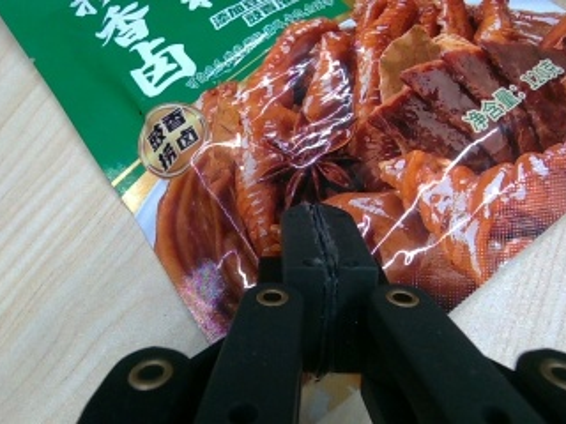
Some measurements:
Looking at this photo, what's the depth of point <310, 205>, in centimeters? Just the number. 10.8
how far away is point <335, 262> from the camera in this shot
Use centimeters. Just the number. 7.5
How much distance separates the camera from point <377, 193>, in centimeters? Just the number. 10.8
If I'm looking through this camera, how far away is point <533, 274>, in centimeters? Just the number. 10.8
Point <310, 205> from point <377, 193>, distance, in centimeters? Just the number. 1.9
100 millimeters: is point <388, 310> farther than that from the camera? No
